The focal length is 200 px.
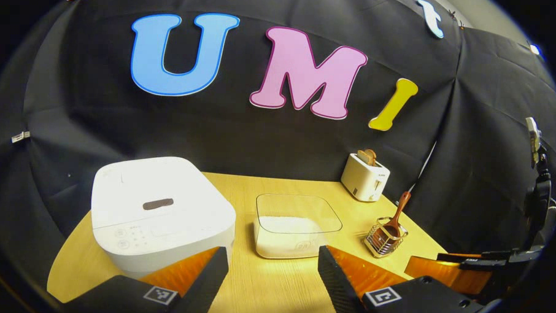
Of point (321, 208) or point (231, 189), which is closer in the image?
point (321, 208)

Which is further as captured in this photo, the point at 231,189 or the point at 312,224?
the point at 231,189

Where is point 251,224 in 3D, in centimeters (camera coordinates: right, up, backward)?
(-7.5, -21.8, -52.3)

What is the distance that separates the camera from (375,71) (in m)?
0.578

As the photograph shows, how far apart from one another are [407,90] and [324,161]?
0.495 metres

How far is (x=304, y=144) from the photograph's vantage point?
29.11 inches

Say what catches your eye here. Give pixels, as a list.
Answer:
- shut rice cooker (161, 213)

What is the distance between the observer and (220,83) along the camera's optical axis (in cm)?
53.2

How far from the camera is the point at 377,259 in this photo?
41.8cm

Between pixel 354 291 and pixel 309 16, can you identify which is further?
pixel 309 16

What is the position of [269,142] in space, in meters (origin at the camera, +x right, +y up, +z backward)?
(-0.030, 0.057, -0.706)

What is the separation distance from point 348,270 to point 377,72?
71.4 cm

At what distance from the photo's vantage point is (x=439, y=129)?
66.3 centimetres

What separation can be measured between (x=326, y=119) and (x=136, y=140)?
696 millimetres

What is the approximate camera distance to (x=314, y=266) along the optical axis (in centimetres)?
39.6

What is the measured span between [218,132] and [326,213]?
448 mm

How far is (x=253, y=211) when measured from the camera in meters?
0.586

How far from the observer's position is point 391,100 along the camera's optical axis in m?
0.654
